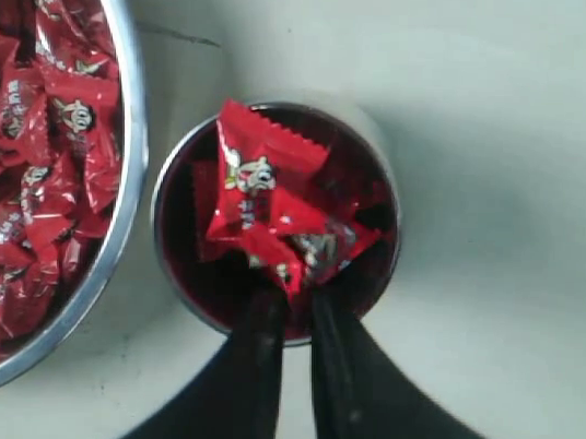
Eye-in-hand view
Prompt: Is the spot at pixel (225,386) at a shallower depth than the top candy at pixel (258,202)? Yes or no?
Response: Yes

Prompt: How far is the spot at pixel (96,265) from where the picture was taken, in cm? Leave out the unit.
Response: 19.4

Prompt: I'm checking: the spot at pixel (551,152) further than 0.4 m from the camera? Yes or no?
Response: No

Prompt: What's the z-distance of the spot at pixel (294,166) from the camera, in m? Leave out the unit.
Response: 0.123

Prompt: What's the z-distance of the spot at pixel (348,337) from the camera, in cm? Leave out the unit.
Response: 9.5

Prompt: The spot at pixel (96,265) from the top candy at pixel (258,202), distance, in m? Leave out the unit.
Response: 0.092

